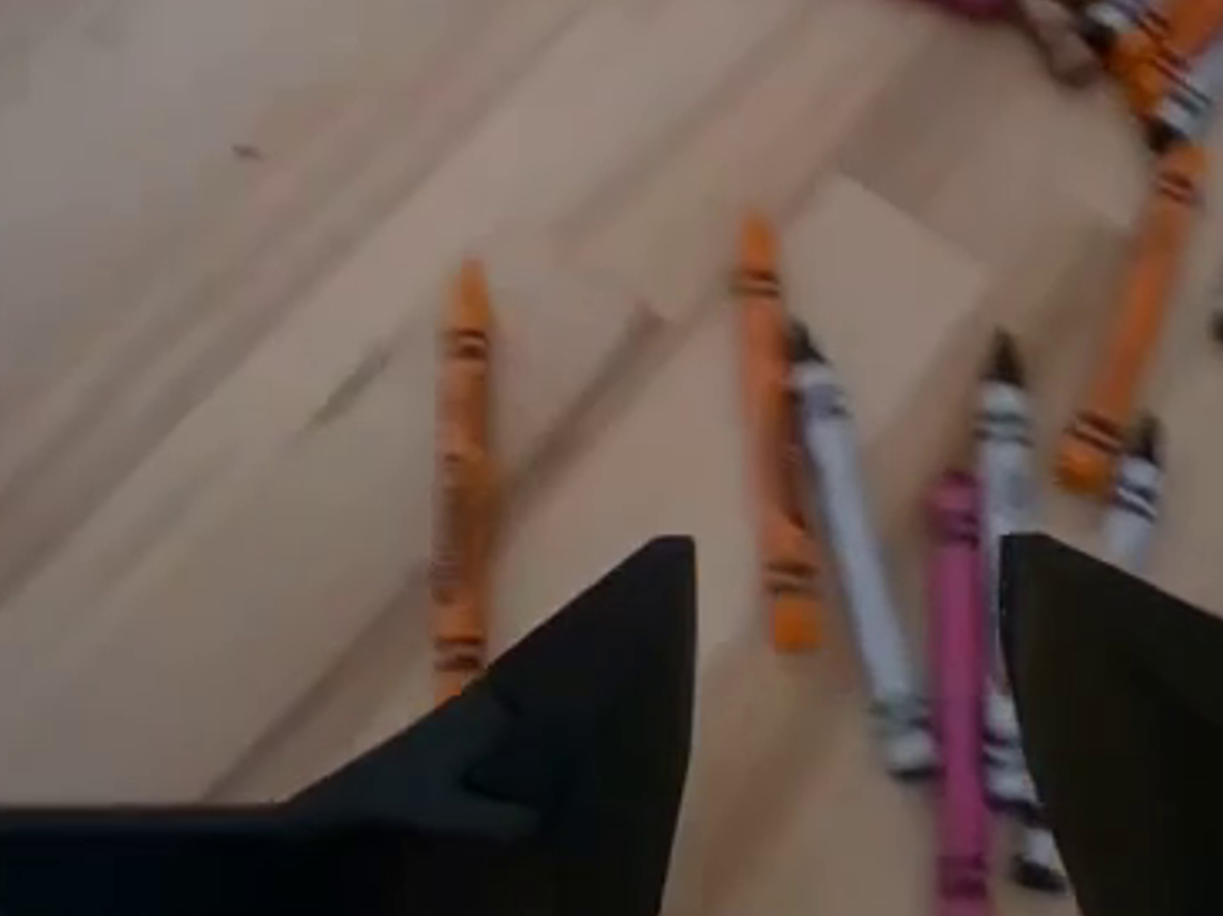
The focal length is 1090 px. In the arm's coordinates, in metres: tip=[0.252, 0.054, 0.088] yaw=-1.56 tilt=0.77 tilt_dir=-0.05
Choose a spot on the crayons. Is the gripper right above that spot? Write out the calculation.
Crayons: at (960, 663)
Spot straight below the gripper: (788, 719)
Error right in the picture: about 0.031 m
Error up in the picture: about 0.009 m
Picture right, in the arm's axes = (cos(yaw), sin(yaw)) = (cos(-1.56), sin(-1.56)) = (0.011, -1.000)
Picture up, in the arm's axes = (-sin(yaw), cos(yaw)) = (1.000, 0.011)
Move = error right * picture right + error up * picture up = 0.031 * (0.011, -1.000) + 0.009 * (1.000, 0.011) = (0.009, -0.031) m
New position = tip + move = (0.252, 0.054) + (0.009, -0.031) = (0.261, 0.023) m
Length of the move = sqrt(0.009^2 + (-0.031)^2) = 0.032 m
Lined up (within 0.02 m)? 0.032 >= 0.02, so no
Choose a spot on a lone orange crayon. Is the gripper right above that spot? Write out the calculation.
Lone orange crayon: at (462, 469)
Spot straight below the gripper: (788, 719)
Error right in the picture: about -0.064 m
Error up in the picture: about 0.046 m
Picture right, in the arm's axes = (cos(yaw), sin(yaw)) = (cos(-1.56), sin(-1.56)) = (0.011, -1.000)
Picture up, in the arm's axes = (-sin(yaw), cos(yaw)) = (1.000, 0.011)
Move = error right * picture right + error up * picture up = -0.064 * (0.011, -1.000) + 0.046 * (1.000, 0.011) = (0.045, 0.065) m
New position = tip + move = (0.252, 0.054) + (0.045, 0.065) = (0.297, 0.119) m
Length of the move = sqrt(0.045^2 + 0.065^2) = 0.079 m
Lined up (within 0.02 m)? 0.079 >= 0.02, so no
